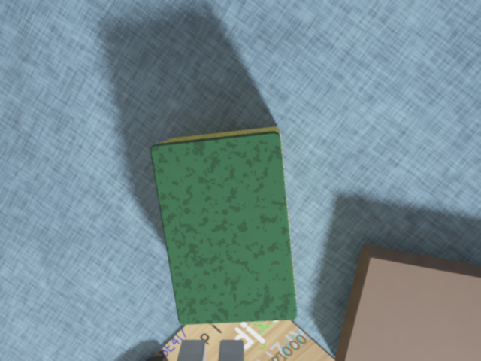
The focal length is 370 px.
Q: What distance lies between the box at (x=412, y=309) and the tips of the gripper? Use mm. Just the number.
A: 147
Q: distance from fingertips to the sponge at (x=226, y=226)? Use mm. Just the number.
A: 82
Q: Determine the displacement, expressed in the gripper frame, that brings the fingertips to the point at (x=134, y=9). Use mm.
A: 54 to the left, then 134 up, then 127 forward
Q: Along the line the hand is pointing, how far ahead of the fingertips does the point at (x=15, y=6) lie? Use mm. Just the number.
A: 134
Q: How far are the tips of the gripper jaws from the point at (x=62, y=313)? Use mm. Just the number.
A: 191
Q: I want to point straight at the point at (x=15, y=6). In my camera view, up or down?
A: up
